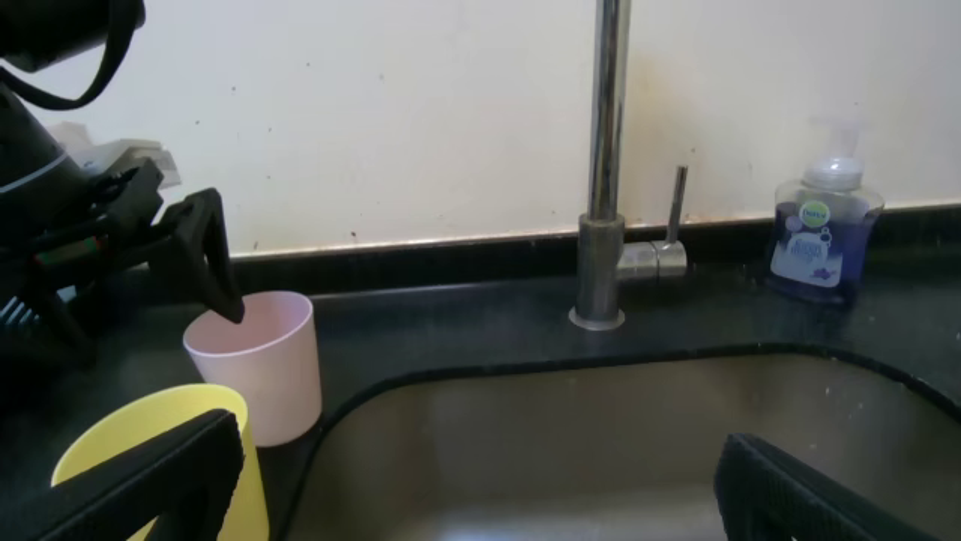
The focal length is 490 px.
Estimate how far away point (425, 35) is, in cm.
42.5
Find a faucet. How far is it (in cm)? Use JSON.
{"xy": [611, 262], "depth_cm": 41.4}
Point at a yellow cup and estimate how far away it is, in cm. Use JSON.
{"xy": [171, 406], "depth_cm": 25.3}
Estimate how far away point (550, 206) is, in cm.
49.5
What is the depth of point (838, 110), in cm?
48.0
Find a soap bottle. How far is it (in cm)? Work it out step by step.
Pixel: (829, 209)
Edges: (800, 296), (852, 123)
Size in pixels = √((852 − 800)² + (296 − 123)²) = 181 px
Actual size ≈ 15.9 cm
Distance from the camera = focal length × actual size / size in pixels = 490 × 15.9 / 181 = 43.0 cm
